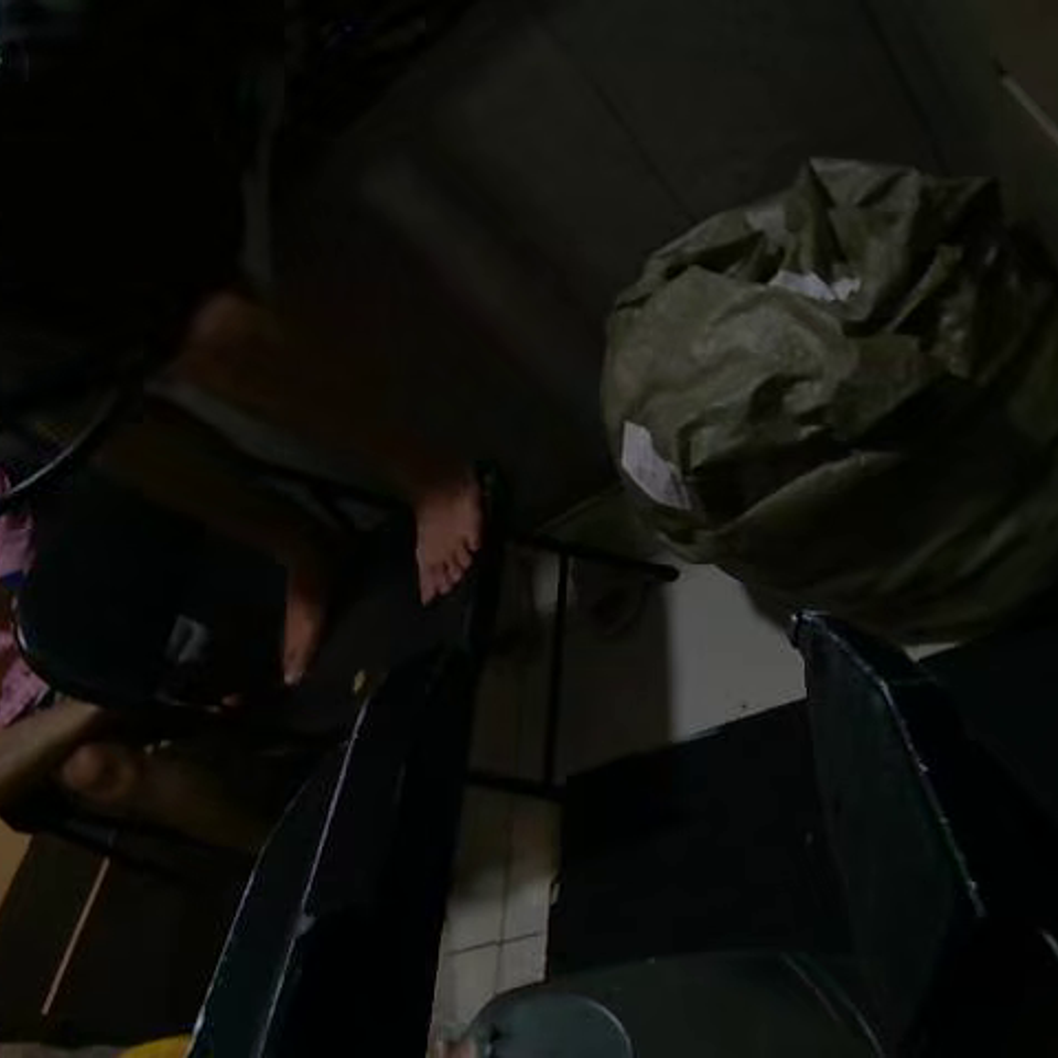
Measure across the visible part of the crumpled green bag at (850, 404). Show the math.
Actual size ≈ 56.8 cm
Endpoints: (740, 208), (981, 634)
Size in the image = sqrt((981 - 740)^2 + (634 - 208)^2) = 489 px
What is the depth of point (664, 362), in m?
0.96
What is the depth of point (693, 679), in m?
1.25
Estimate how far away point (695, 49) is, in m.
1.05
